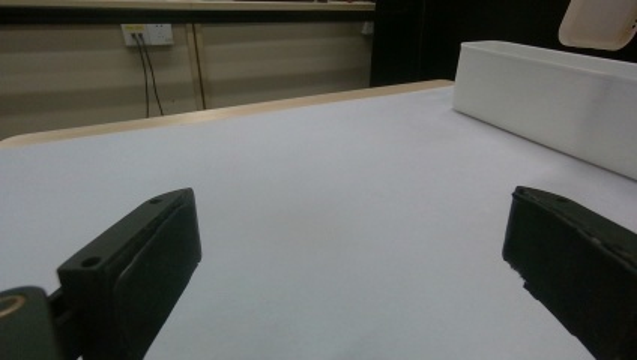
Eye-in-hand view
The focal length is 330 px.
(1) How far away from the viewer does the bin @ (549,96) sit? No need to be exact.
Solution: It's about 14 in away.
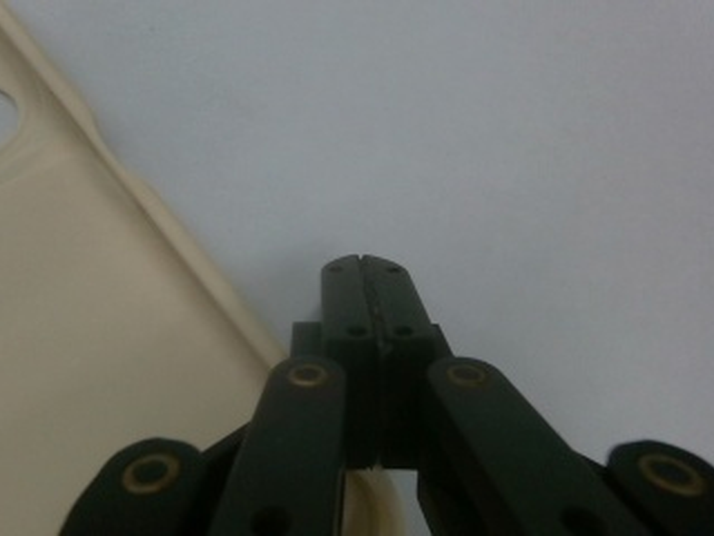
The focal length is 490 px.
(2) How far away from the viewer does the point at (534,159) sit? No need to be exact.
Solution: It's about 6 in away.
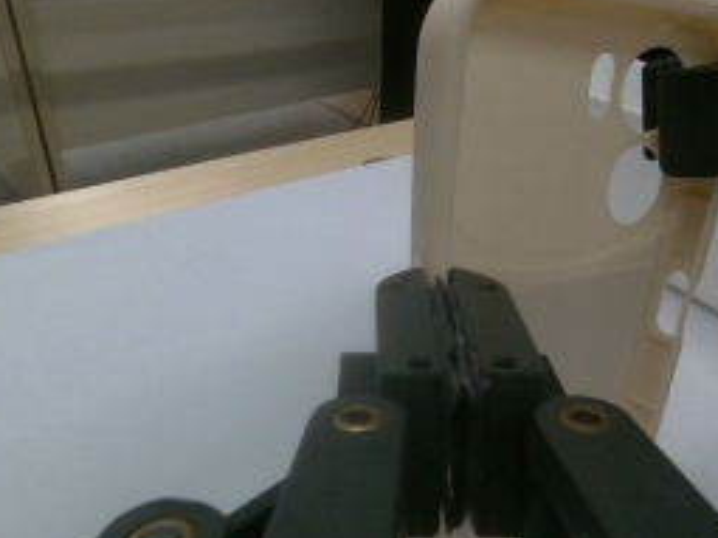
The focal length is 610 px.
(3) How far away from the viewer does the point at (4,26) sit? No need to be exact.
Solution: It's about 49 in away.
